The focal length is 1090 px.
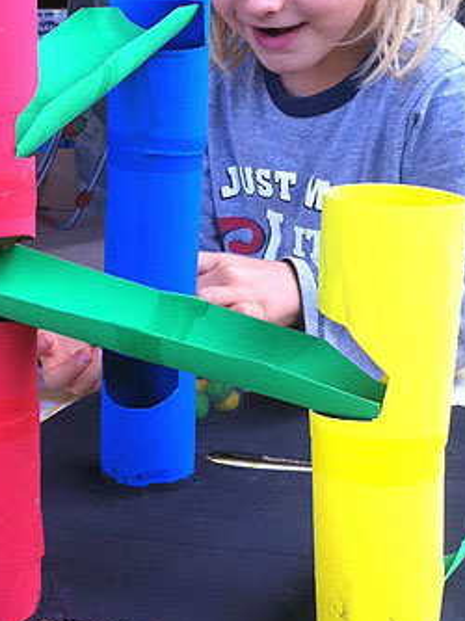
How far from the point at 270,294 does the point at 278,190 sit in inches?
11.4

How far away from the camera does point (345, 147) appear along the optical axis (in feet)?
3.17

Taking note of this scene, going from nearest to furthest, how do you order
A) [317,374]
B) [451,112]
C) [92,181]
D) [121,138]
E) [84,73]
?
[317,374] → [84,73] → [121,138] → [451,112] → [92,181]

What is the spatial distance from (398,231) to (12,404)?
18 centimetres

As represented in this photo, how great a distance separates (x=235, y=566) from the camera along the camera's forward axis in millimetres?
510

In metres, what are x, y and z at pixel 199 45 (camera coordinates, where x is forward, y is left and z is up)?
(0.57, 0.02, 0.14)

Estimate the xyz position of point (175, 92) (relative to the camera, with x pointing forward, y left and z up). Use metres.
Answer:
(0.57, 0.03, 0.11)

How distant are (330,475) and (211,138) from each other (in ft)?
2.33

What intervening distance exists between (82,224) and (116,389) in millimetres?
3637

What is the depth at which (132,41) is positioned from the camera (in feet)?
1.61

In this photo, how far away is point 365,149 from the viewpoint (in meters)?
0.95

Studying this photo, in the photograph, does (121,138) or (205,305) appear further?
(121,138)

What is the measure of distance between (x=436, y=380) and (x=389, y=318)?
0.03 meters

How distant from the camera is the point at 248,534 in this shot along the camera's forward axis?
1.78 feet

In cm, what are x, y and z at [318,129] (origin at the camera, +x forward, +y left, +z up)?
(100, -8, 17)

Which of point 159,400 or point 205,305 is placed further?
point 159,400

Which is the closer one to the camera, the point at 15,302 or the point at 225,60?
the point at 15,302

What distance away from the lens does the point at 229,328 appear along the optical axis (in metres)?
0.40

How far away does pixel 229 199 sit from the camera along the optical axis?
1.04m

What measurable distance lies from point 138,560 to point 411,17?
23.7 inches

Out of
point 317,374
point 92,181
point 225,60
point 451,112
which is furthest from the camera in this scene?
point 92,181

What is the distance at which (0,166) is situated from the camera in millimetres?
428

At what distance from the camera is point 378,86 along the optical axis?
0.96 metres
